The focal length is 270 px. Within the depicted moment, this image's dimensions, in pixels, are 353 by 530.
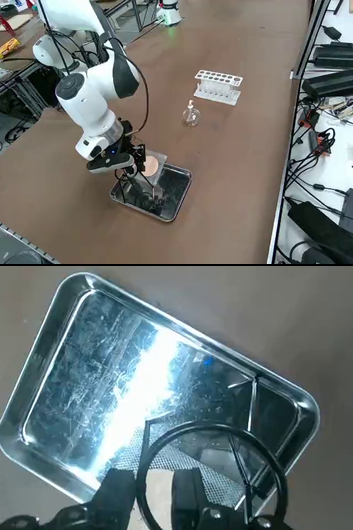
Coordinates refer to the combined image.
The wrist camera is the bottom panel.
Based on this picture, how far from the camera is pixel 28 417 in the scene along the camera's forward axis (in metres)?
0.289

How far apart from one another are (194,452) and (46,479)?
0.153m

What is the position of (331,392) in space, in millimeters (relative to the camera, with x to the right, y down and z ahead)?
(139, -5, 246)

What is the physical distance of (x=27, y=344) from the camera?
279mm

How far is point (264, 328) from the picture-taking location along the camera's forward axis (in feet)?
0.807

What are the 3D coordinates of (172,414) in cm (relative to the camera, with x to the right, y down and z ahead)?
(-0.4, 1.6, 26.9)

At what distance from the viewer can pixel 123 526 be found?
0.109 meters

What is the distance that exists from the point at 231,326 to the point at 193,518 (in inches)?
7.27

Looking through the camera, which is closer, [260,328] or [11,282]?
[260,328]

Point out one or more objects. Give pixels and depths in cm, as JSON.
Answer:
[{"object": "metal tray", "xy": [49, 364], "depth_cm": 27.7}]

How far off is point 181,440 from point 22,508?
20.2cm

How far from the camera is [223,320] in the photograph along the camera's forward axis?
249mm

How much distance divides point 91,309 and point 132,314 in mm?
42

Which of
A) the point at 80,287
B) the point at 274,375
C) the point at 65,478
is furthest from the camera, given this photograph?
the point at 65,478

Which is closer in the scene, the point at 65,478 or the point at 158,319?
the point at 158,319

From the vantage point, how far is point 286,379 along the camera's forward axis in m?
0.250

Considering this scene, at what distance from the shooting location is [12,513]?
0.310 metres

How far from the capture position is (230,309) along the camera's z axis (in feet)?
0.812
